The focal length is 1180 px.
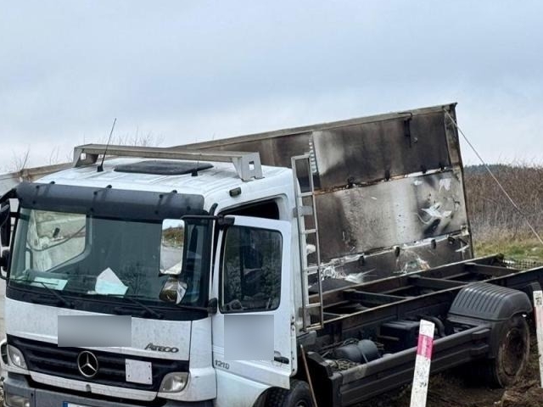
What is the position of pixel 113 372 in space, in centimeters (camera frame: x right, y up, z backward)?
(-119, -127, -875)

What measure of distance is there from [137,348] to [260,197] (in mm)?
1539

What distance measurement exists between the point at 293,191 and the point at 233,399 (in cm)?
186

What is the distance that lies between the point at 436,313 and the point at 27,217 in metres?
5.26

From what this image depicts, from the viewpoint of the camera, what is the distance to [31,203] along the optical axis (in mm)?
9163

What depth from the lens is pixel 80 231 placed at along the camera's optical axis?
8958 millimetres

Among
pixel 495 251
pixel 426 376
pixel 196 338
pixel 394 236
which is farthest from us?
pixel 495 251

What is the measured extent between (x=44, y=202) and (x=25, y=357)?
123 centimetres

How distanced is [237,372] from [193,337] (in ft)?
1.70

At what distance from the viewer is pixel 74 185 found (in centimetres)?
913

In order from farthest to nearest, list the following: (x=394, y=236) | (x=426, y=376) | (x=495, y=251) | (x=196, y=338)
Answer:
(x=495, y=251) > (x=394, y=236) > (x=426, y=376) > (x=196, y=338)

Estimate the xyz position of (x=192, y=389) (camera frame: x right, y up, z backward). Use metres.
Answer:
(-0.58, -1.37, -8.57)

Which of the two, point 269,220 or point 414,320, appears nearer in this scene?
point 269,220

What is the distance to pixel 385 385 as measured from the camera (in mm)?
10737

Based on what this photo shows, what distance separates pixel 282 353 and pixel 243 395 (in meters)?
0.49

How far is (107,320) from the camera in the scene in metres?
8.70

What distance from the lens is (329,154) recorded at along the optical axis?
12635 mm

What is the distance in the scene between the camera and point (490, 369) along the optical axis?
12768 mm

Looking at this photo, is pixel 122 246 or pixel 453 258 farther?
pixel 453 258

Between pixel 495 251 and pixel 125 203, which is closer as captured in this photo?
pixel 125 203

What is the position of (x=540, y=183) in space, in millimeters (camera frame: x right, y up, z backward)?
(7409, 540, -32759)

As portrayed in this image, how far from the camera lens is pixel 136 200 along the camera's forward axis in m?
8.80

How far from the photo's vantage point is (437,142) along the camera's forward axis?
556 inches
